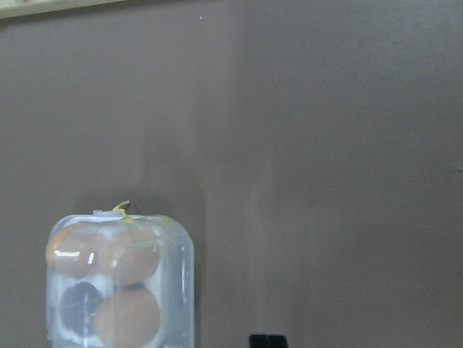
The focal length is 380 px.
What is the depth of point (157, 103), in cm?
33.0
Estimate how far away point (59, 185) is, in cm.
35.2
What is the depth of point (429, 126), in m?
0.26
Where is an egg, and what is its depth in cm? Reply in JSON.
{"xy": [126, 321], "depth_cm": 26.5}
